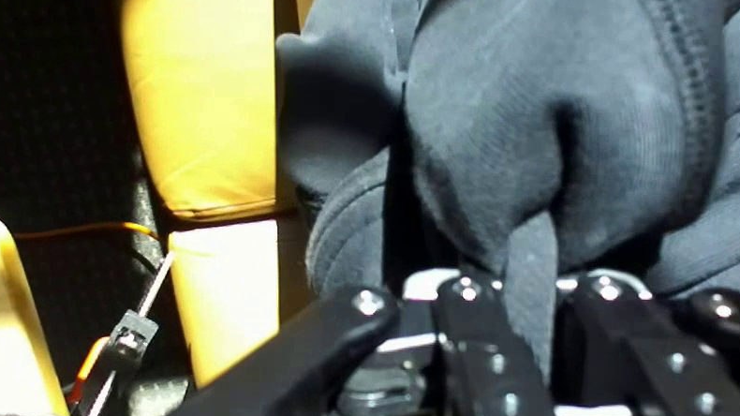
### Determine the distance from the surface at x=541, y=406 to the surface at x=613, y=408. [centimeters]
About 1.9 cm.

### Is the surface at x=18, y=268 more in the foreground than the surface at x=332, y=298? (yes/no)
No.

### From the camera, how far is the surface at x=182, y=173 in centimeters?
About 62.4 cm.

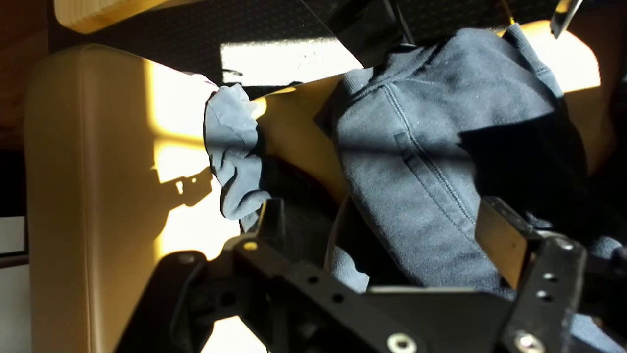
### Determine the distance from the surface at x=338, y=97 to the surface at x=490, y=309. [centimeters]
About 35.0 cm.

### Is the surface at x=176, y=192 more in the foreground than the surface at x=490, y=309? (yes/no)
No.

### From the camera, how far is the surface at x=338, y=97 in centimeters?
About 41.5 cm.

